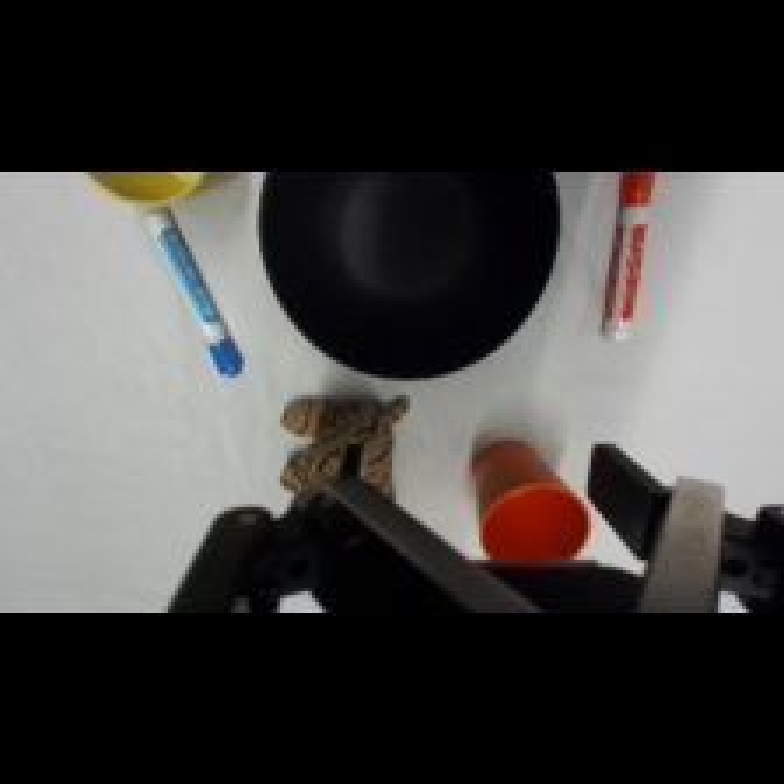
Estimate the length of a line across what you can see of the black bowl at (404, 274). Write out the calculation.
Real span ≈ 16.9 cm
Opposite edges: (271, 276), (547, 276)
Apparent span = 547 - 271 = 276 px
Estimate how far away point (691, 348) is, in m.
0.338
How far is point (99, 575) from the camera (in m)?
0.417
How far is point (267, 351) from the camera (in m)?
0.335
